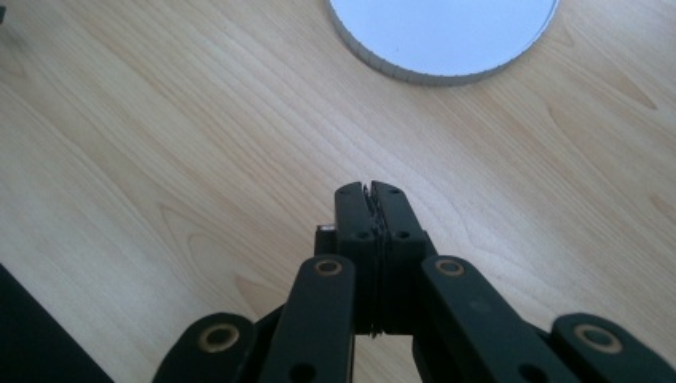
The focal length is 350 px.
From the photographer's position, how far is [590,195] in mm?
236

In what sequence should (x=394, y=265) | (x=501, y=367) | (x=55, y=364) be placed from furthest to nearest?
(x=55, y=364), (x=394, y=265), (x=501, y=367)

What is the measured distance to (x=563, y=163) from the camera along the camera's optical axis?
238 millimetres

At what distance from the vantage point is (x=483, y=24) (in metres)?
0.24

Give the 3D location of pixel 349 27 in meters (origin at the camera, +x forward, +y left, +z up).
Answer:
(0.237, -0.009, 0.112)

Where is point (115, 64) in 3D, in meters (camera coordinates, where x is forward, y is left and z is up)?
(0.250, 0.161, 0.092)

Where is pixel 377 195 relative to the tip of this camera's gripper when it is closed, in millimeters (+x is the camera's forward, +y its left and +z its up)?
(3, -4, 5)

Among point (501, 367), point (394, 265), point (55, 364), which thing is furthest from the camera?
point (55, 364)

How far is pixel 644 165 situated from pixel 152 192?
13.42 inches

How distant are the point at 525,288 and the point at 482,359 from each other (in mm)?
213

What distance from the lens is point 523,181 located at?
0.777ft

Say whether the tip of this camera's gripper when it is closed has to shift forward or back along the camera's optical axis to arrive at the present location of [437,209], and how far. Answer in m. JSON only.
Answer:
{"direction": "forward", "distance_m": 0.123}

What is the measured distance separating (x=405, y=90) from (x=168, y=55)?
0.569ft

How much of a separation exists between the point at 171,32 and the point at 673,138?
365 mm

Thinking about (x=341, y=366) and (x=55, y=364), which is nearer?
(x=341, y=366)

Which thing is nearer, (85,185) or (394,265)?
(394,265)

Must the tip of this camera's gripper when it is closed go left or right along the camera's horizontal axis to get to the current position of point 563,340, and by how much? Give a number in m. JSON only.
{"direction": "right", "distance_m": 0.027}

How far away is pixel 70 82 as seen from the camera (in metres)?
0.25

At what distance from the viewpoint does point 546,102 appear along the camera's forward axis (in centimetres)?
24.4

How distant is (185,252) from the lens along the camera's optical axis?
233mm

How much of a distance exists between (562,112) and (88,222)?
1.109 feet

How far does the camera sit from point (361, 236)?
8.6 centimetres

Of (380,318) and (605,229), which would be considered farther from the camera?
(605,229)

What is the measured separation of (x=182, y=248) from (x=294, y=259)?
0.08m

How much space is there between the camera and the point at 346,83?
0.808ft

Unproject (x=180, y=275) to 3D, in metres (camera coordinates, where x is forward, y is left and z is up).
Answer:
(0.231, 0.105, -0.056)

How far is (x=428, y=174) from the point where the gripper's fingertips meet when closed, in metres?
0.14
